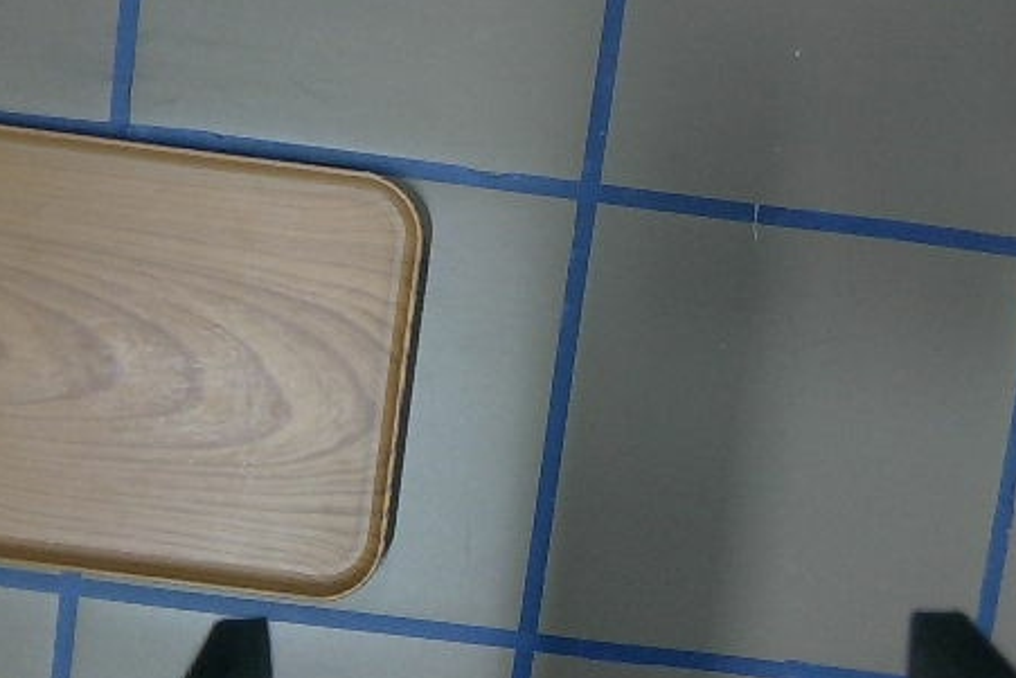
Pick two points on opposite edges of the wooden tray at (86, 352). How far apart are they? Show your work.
Real size ≈ 22.2 cm
Opposite edges: (75, 566), (127, 145)
Apparent size = √((127 − 75)² + (566 − 145)²) = 424 px
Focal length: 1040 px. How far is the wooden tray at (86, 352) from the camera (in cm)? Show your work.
Distance from the camera = focal length × real size / apparent size = 1040 × 22.2 / 424 = 54.5 cm
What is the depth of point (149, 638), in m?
0.551
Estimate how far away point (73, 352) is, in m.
0.538
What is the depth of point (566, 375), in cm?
54.4
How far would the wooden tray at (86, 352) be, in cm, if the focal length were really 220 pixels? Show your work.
Distance from the camera = focal length × real size / apparent size = 220 × 22.2 / 424 = 11.5 cm
